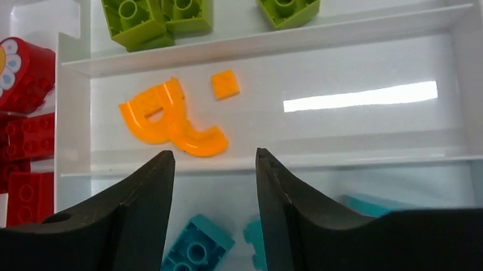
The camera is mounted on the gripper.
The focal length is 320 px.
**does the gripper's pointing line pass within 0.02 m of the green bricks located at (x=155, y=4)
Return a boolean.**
False

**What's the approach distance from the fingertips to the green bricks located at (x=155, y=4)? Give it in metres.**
About 0.108 m

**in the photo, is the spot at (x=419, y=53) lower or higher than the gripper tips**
Higher

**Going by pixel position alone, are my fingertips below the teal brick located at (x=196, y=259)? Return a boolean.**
False

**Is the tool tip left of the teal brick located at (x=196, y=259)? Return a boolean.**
False

